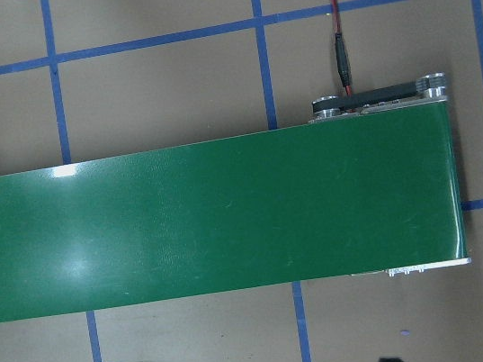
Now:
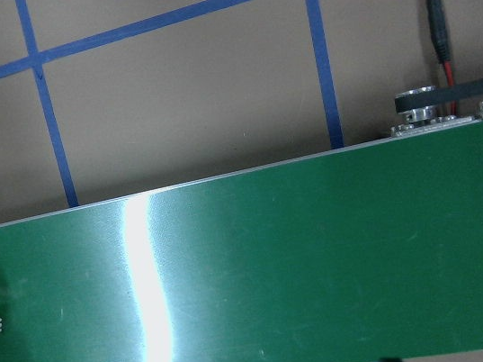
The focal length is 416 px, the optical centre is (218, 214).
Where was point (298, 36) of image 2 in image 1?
[250, 61]
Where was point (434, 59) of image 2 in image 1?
[340, 83]
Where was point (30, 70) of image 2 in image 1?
[47, 67]
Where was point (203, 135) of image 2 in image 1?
[178, 125]
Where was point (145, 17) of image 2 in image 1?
[141, 37]
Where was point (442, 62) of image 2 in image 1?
[345, 86]
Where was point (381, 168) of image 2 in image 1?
[300, 143]
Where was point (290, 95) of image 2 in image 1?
[242, 100]
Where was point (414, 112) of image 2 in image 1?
[324, 112]
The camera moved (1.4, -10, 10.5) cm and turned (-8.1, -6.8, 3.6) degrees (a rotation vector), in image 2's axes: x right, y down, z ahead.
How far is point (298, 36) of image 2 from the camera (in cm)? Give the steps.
In image 1: (250, 61)
Lens distortion: small
Corrected for the turn = (250, 61) rotated by (8.1, 6.8, -3.6) degrees = (292, -17)
Shift in y = -17 - 36 = -53 px
Pixels from centre = -17 - 214 = -231 px
Depth = (focal length · move down - pixels from centre · move ahead) / shift = (416 · (-10) - (-231) · 10.5) / (-53) = (-4160 - (-2425.5)) / (-53) = -1734.5 / (-53) = 32.7 cm
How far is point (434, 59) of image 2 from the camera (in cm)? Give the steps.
In image 1: (340, 83)
Lens distortion: small
Corrected for the turn = (340, 83) rotated by (8.1, 6.8, -3.6) degrees = (394, -3)
Shift in y = -3 - 59 = -62 px
Pixels from centre = -3 - 214 = -217 px
Depth = (focal length · move down - pixels from centre · move ahead) / shift = (416 · (-10) - (-217) · 10.5) / (-62) = (-4160 - (-2278.5)) / (-62) = -1881.5 / (-62) = 30.3 cm
